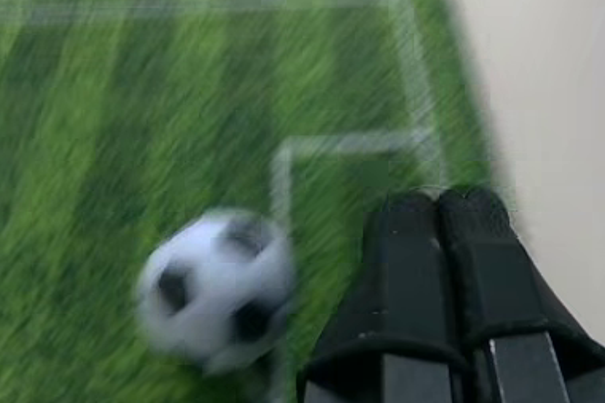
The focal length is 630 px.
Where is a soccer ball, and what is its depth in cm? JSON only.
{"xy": [217, 285], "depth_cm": 9.6}
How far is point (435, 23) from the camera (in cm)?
15.9
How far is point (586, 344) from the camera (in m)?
0.07
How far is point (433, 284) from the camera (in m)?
0.07
